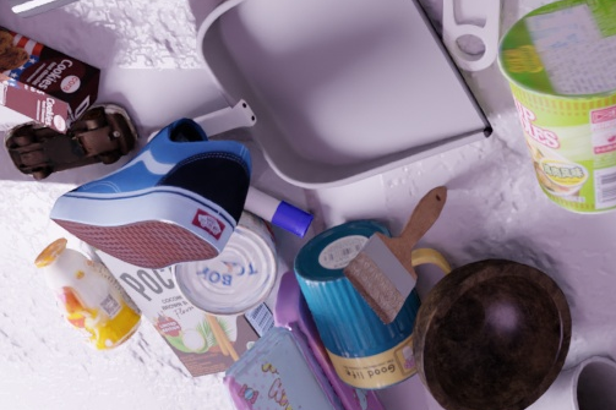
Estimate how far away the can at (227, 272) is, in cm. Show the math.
Edge pixels: (186, 299), (270, 234)
Actual span across the view: about 8.6 cm
Apparent span = sqrt((270 - 186)^2 + (299 - 234)^2) = 106 px
Focal length: about 1120 px
Distance = focal length * actual span / apparent span = 1120 * 8.6 / 106 = 90.9 cm
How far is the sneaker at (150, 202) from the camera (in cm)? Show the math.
Edge pixels: (53, 204), (245, 204)
Actual span across the view: about 14.6 cm
Apparent span = 245 - 53 = 192 px
Distance = focal length * actual span / apparent span = 1120 * 14.6 / 192 = 85.2 cm
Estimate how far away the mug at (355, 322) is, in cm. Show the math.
Edge pixels: (372, 220), (372, 390)
Actual span across the view: about 13.1 cm
Apparent span = 390 - 220 = 170 px
Distance = focal length * actual span / apparent span = 1120 * 13.1 / 170 = 86.3 cm
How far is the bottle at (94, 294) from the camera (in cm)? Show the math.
Edge pixels: (50, 243), (123, 343)
Actual span across the view: about 11.3 cm
Apparent span = sqrt((123 - 50)^2 + (343 - 243)^2) = 124 px
Distance = focal length * actual span / apparent span = 1120 * 11.3 / 124 = 102.1 cm
